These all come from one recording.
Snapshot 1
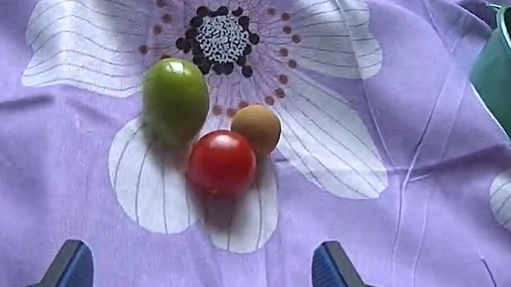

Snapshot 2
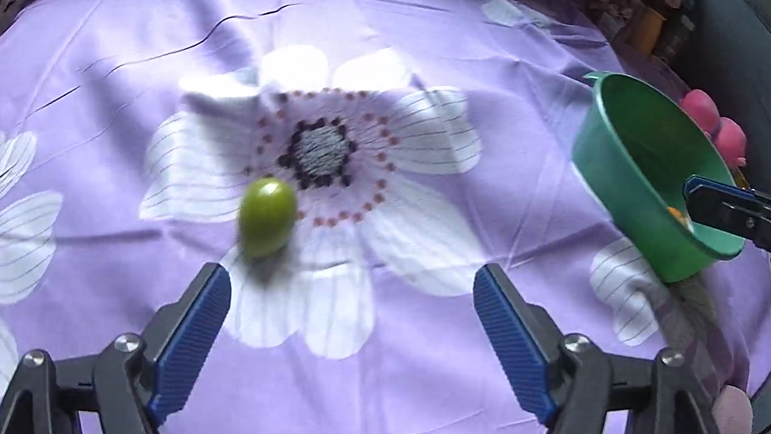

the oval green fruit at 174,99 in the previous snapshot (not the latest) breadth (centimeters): 3.2
